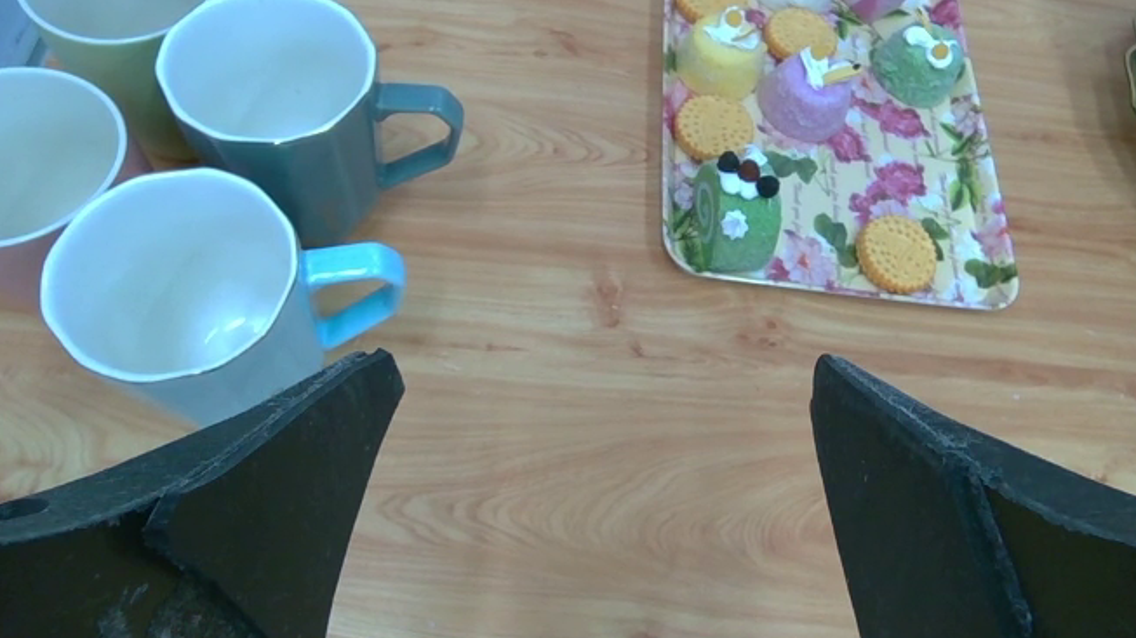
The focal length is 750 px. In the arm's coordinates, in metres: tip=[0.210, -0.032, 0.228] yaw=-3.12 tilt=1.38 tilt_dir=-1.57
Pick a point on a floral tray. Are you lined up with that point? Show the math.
Floral tray: at (903, 162)
Where the gripper would land if it went straight down: (527, 542)
Gap right in the image ~ 0.225 m
Gap up in the image ~ 0.237 m
Image right, in the arm's axes = (cos(yaw), sin(yaw)) = (cos(-3.12), sin(-3.12)) = (-1.000, -0.022)
Image up, in the arm's axes = (-sin(yaw), cos(yaw)) = (0.022, -1.000)
Move = gap right * image right + gap up * image up = 0.225 * (-1.000, -0.022) + 0.237 * (0.022, -1.000) = (-0.220, -0.242) m
New position = tip + move = (0.210, -0.032) + (-0.220, -0.242) = (-0.010, -0.274) m
Distance to move = sqrt((-0.220)**2 + (-0.242)**2) = 0.327 m
Lined up (within 0.02 m)? 0.327 >= 0.02, so no
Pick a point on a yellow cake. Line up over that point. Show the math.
Yellow cake: at (724, 53)
Where the gripper would land if it went straight down: (527, 542)
Gap right in the image ~ 0.101 m
Gap up in the image ~ 0.282 m
Image right, in the arm's axes = (cos(yaw), sin(yaw)) = (cos(-3.12), sin(-3.12)) = (-1.000, -0.022)
Image up, in the arm's axes = (-sin(yaw), cos(yaw)) = (0.022, -1.000)
Move = gap right * image right + gap up * image up = 0.101 * (-1.000, -0.022) + 0.282 * (0.022, -1.000) = (-0.095, -0.284) m
New position = tip + move = (0.210, -0.032) + (-0.095, -0.284) = (0.115, -0.316) m
Distance to move = sqrt((-0.095)**2 + (-0.284)**2) = 0.299 m
Already lined up (within 0.02 m)? 0.299 >= 0.02, so no
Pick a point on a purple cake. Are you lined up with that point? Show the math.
Purple cake: at (806, 93)
Where the gripper would land if it went straight down: (527, 542)
Gap right in the image ~ 0.151 m
Gap up in the image ~ 0.257 m
Image right, in the arm's axes = (cos(yaw), sin(yaw)) = (cos(-3.12), sin(-3.12)) = (-1.000, -0.022)
Image up, in the arm's axes = (-sin(yaw), cos(yaw)) = (0.022, -1.000)
Move = gap right * image right + gap up * image up = 0.151 * (-1.000, -0.022) + 0.257 * (0.022, -1.000) = (-0.145, -0.260) m
New position = tip + move = (0.210, -0.032) + (-0.145, -0.260) = (0.065, -0.292) m
Distance to move = sqrt((-0.145)**2 + (-0.260)**2) = 0.298 m
Lined up (within 0.02 m)? 0.298 >= 0.02, so no
